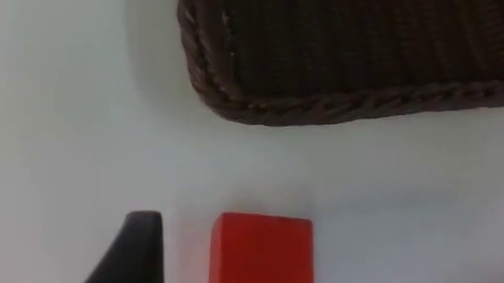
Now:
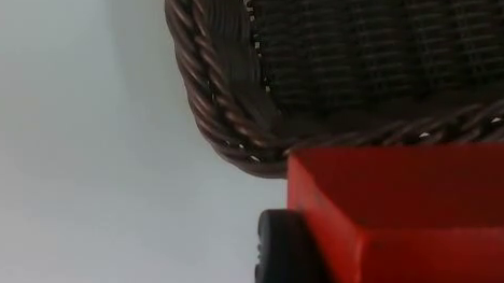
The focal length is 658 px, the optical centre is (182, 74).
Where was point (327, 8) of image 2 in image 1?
[283, 34]
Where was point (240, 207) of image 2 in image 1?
[211, 164]
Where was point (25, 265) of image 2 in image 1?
[53, 189]
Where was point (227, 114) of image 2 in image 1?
[214, 78]
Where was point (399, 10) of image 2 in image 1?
[331, 40]
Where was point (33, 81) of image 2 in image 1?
[71, 64]
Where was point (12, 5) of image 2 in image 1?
[60, 12]
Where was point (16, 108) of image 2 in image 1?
[56, 81]
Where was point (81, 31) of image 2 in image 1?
[108, 34]
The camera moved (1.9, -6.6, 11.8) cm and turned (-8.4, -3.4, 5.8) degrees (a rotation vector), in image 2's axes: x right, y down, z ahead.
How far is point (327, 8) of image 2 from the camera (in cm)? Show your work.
Same point in image 1: (283, 34)
Lens distortion: small
Corrected for the turn = (283, 34) rotated by (8.4, 3.4, -5.8) degrees = (316, -78)
Disparity in y = -78 - 8 = -86 px
Pixels from centre = -78 - 74 = -152 px
Depth = (focal length × move down - pixels from centre × move ahead) / disparity = (658 × (-6.6) - (-152) × 11.8) / (-86) = (-4342.8 - (-1793.6)) / (-86) = -2549.2 / (-86) = 29.6 cm
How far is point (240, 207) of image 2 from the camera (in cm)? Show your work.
Same point in image 1: (211, 164)
Lens distortion: small
Corrected for the turn = (211, 164) rotated by (8.4, 3.4, -5.8) degrees = (254, 62)
Disparity in y = 62 - 207 = -145 px
Pixels from centre = 62 - 74 = -12 px
Depth = (focal length × move down - pixels from centre × move ahead) / disparity = (658 × (-6.6) - (-12) × 11.8) / (-145) = (-4342.8 - (-141.6)) / (-145) = -4201.2 / (-145) = 29.0 cm
